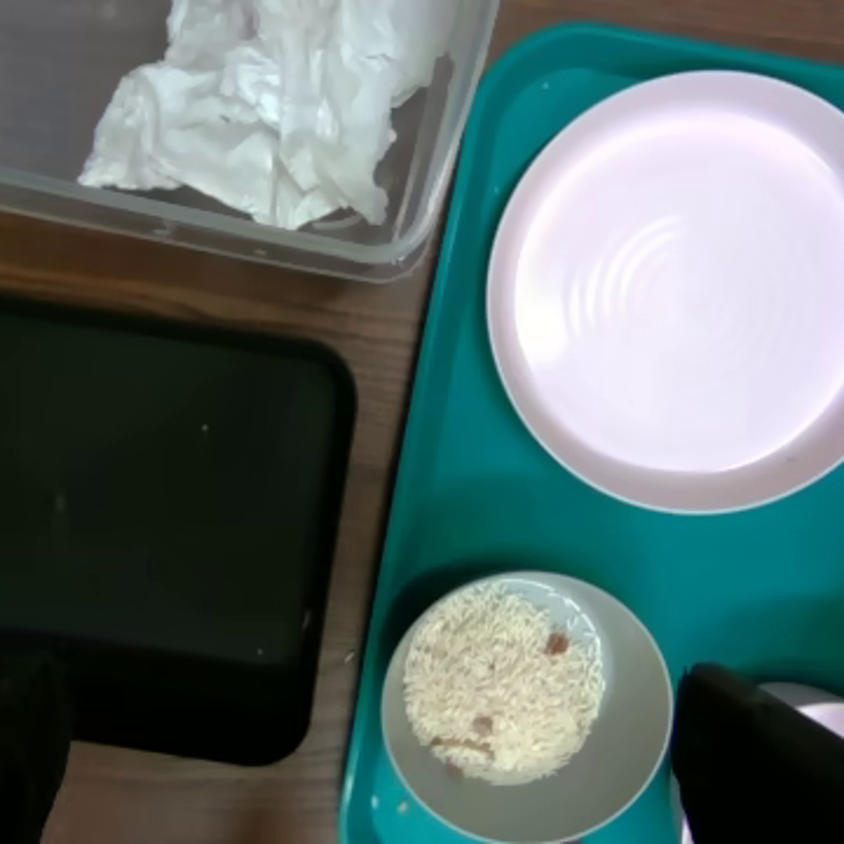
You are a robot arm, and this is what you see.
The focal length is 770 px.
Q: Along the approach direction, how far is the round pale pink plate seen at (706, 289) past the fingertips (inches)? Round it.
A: 10 in in the pointing direction.
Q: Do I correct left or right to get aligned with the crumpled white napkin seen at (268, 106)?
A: Left, that's it.
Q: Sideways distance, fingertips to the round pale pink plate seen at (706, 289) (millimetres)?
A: About 147 mm to the right.
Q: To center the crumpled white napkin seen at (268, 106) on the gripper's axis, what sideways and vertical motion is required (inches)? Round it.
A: Move the gripper 2 in to the left and 2 in up.
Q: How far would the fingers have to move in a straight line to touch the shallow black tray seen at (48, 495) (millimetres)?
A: Distance is 298 mm.
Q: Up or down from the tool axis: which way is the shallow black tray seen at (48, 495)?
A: For pointing at the shallow black tray seen at (48, 495), the required vertical shift in gripper coordinates is down.
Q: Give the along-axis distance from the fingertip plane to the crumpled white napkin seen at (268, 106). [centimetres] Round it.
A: Estimated 24 cm.
